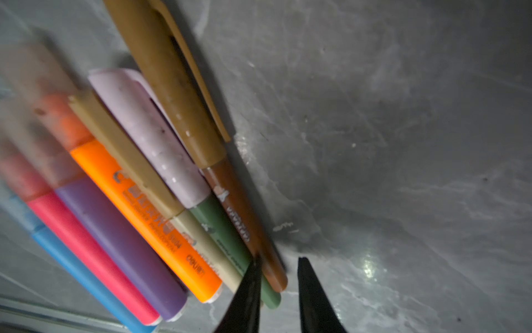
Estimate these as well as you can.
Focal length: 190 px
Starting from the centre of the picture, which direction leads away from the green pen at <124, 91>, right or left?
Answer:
right
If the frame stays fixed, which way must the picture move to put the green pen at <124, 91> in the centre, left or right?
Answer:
right
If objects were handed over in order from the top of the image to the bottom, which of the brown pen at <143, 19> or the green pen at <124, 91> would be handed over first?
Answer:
the brown pen
